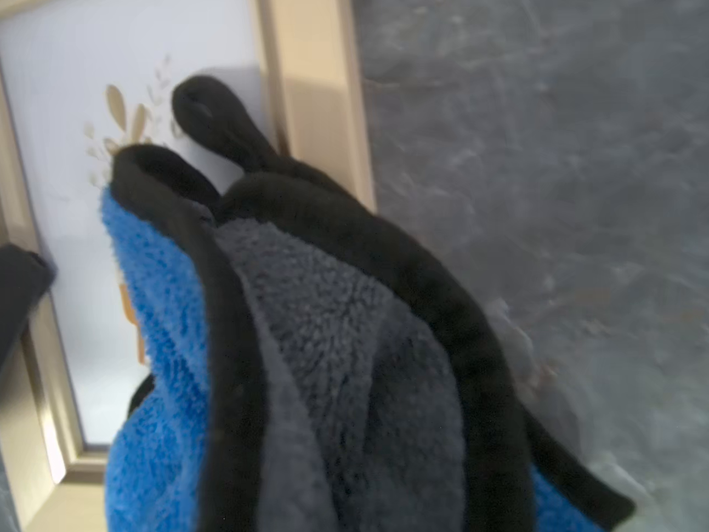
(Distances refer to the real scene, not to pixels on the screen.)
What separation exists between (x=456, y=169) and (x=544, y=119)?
25mm

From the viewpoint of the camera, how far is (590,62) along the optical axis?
9.8 centimetres

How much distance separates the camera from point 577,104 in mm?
100

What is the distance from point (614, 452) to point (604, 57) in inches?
3.97

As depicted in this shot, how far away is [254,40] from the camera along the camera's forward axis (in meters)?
0.10

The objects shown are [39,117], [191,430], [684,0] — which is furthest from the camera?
[39,117]

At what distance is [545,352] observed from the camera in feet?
0.36

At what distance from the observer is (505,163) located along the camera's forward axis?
105 millimetres

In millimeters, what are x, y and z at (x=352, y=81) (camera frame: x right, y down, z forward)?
(-1, -47, 99)

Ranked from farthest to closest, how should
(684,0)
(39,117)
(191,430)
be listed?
(39,117), (684,0), (191,430)

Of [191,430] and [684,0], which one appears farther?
[684,0]

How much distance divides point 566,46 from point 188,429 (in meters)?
0.12

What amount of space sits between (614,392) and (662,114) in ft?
0.23

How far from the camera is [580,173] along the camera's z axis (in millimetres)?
102

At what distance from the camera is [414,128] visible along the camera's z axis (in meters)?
0.11

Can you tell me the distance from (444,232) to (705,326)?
0.07 meters

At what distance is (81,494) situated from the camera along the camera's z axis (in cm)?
12.9

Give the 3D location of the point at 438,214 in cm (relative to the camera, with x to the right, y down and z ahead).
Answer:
(2.4, -1.4, 10.9)

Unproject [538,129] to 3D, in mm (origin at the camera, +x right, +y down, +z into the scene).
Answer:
(49, -34, 102)

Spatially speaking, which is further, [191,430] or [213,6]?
[213,6]

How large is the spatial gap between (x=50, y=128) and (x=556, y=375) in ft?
0.57

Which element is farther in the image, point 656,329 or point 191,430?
point 656,329

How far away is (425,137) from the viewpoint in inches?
4.18
